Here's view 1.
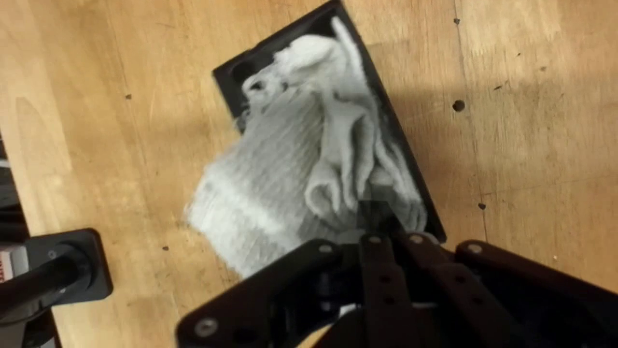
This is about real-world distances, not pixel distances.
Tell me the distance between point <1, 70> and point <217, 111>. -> Looks like 22.9 centimeters.
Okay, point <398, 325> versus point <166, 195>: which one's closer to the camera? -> Point <398, 325> is nearer the lens.
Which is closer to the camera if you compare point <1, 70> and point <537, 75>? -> That would be point <537, 75>.
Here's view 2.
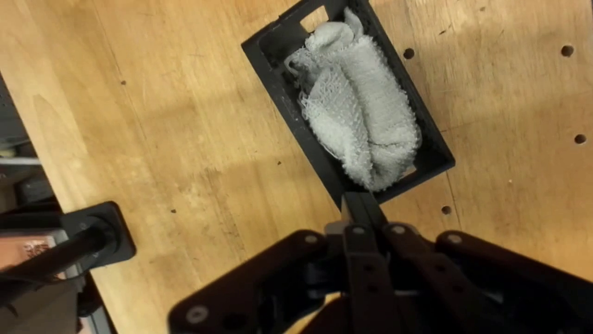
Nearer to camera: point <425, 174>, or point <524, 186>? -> It's point <425, 174>.
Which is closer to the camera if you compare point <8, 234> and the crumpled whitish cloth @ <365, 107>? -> Looks like the crumpled whitish cloth @ <365, 107>.
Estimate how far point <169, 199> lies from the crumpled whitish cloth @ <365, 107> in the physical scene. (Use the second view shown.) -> Around 27.0 centimeters, point to point.
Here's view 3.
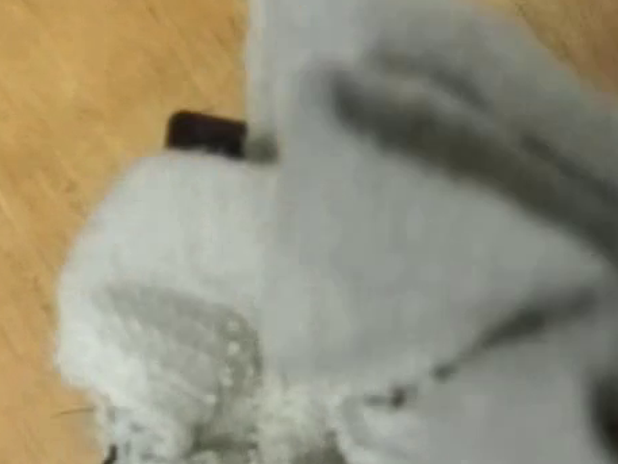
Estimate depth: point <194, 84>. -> Roughly 29.0 centimeters.
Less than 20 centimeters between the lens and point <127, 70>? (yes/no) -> no
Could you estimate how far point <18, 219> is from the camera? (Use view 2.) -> 95.1 centimeters, roughly.
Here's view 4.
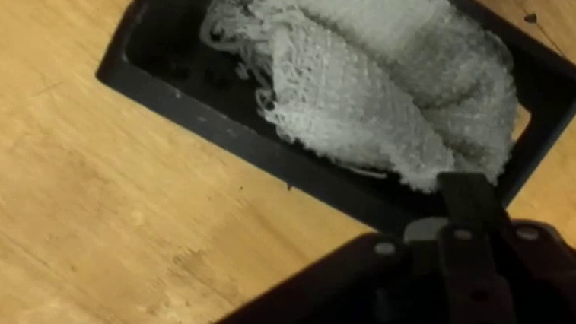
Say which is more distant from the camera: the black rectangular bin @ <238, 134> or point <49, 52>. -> Point <49, 52> is deeper.
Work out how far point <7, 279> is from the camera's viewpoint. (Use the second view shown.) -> 30.6 centimeters, roughly.
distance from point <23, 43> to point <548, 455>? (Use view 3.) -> Somewhere around 24.7 centimeters.
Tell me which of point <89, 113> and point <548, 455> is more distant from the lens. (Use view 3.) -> Point <89, 113>, I'd say.
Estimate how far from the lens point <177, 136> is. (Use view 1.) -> Around 34.2 centimeters.
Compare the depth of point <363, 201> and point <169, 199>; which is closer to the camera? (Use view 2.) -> The closer one is point <363, 201>.
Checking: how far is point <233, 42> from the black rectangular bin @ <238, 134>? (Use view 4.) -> Looks like 6.8 centimeters.
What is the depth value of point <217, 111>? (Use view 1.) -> 33.4 centimeters.
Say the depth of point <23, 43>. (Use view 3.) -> 30.3 centimeters from the camera.
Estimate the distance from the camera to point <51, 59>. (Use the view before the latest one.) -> Approximately 30.1 centimeters.
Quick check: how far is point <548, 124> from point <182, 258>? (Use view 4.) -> It comes to 24.7 centimeters.
